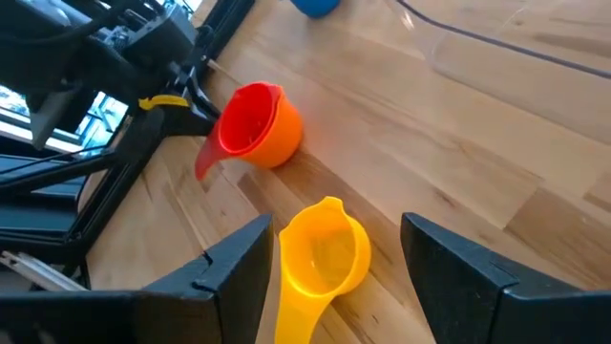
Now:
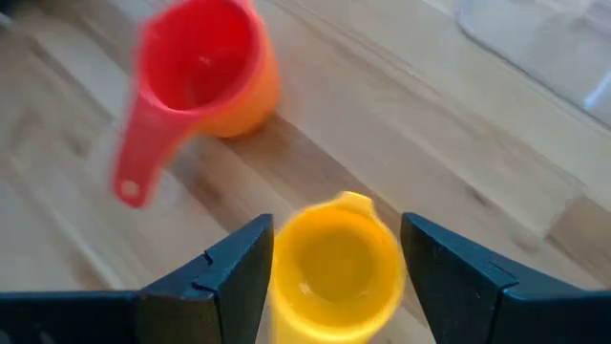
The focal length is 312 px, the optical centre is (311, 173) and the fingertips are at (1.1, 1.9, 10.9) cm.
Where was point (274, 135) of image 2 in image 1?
[300, 163]
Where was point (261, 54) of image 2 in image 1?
[277, 113]
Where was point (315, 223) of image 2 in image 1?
[308, 220]
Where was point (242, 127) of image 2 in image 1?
[280, 160]
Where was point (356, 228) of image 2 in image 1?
[340, 223]
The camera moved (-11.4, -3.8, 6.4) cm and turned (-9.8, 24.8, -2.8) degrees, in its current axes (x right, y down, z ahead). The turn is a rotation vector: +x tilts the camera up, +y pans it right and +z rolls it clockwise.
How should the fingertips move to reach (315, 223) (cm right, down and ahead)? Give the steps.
Same point in image 1: (308, 220)
Lens distortion: small
Without the rotation = (308, 220) rotated by (9.8, -24.8, 2.8) degrees = (163, 164)
Disparity in x = 163 − 315 = -152 px
Pixels from centre = 163 − 311 = -148 px
Depth = (focal length × move right − pixels from centre × move ahead) ÷ disparity = (312 × (-11.4) − (-148) × 6.4) ÷ (-152) = (-3556.8 − (-947.2)) ÷ (-152) = -2609.6 ÷ (-152) = 17.2 cm
Right of the camera = (x − centre x) × depth ÷ focal length = (315 − 311) × 17.2 ÷ 312 = 0.2 cm
Down from the camera = (y − centre y) × depth ÷ focal length = (223 − 173) × 17.2 ÷ 312 = 2.8 cm
From the fingertips = (right, down, depth) − fingertips = (0.2, 2.8, 17.2) − (1.1, 1.9, 10.9) = (-0.9, 0.9, 6.3) cm
Between the fingers? no
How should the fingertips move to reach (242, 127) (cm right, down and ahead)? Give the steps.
Same point in image 1: (280, 160)
Lens distortion: small
Without the rotation = (280, 160) rotated by (9.8, -24.8, 2.8) degrees = (127, 93)
Disparity in x = 127 − 242 = -115 px
Pixels from centre = 127 − 311 = -184 px
Depth = (focal length × move right − pixels from centre × move ahead) ÷ disparity = (312 × (-11.4) − (-184) × 6.4) ÷ (-115) = (-3556.8 − (-1177.6)) ÷ (-115) = -2379.2 ÷ (-115) = 20.7 cm
Right of the camera = (x − centre x) × depth ÷ focal length = (242 − 311) × 20.7 ÷ 312 = -4.6 cm
Down from the camera = (y − centre y) × depth ÷ focal length = (127 − 173) × 20.7 ÷ 312 = -3.1 cm
From the fingertips = (right, down, depth) − fingertips = (-4.6, -3.1, 20.7) − (1.1, 1.9, 10.9) = (-5.7, -5.0, 9.8) cm
Between the fingers? no
